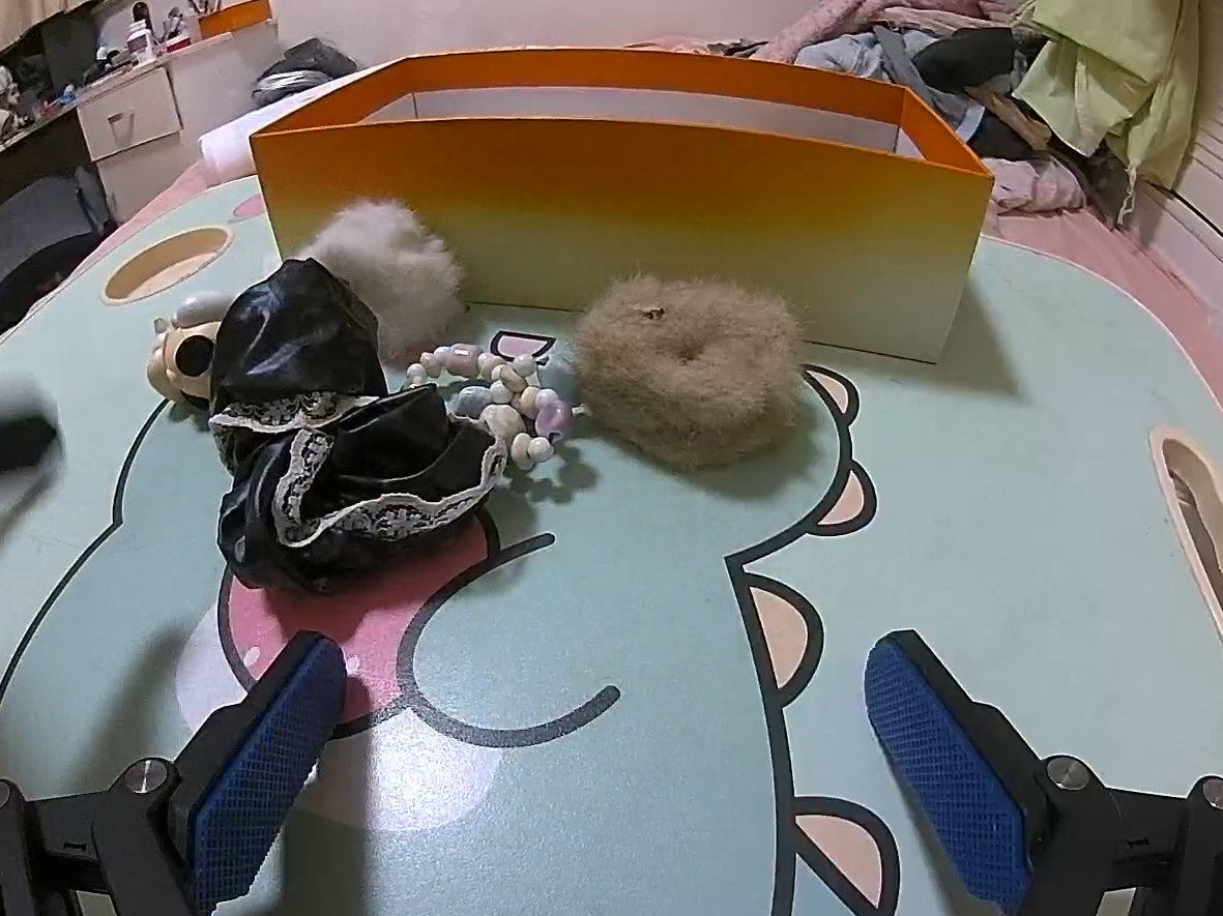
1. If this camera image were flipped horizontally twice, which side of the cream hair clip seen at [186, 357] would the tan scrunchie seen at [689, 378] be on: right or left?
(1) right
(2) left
1
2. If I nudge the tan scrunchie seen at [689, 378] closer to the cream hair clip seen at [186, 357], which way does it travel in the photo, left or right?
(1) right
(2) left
2
